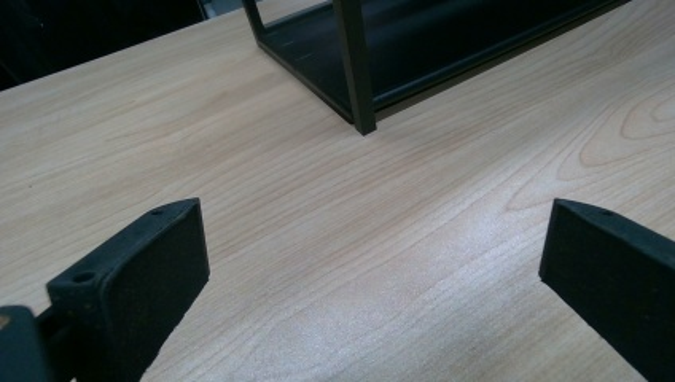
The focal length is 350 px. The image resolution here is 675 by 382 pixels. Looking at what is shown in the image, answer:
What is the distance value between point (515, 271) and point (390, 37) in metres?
0.183

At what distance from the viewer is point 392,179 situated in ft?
0.507

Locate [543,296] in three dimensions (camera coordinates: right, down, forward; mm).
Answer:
(63, 32, 105)

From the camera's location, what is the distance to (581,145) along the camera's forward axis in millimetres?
148

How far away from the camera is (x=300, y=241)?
13.8 cm

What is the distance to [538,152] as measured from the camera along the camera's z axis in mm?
150

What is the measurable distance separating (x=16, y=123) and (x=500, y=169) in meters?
0.362

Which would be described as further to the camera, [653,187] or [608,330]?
[653,187]

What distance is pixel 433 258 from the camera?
12.1cm

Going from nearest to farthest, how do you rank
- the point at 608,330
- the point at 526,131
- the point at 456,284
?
the point at 608,330, the point at 456,284, the point at 526,131

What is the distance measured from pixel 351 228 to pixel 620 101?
5.73 inches

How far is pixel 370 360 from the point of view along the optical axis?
10.1 centimetres

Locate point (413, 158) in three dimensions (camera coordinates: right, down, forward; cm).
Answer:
(3.5, -1.6, 16.2)

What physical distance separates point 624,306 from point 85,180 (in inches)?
9.59

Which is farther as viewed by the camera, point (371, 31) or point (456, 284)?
point (371, 31)

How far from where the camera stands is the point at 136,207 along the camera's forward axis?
0.172 metres

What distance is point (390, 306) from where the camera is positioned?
0.366 ft

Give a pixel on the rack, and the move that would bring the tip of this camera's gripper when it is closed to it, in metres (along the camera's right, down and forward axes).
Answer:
[355, 67], offset (-0.001, -0.063, 0.042)
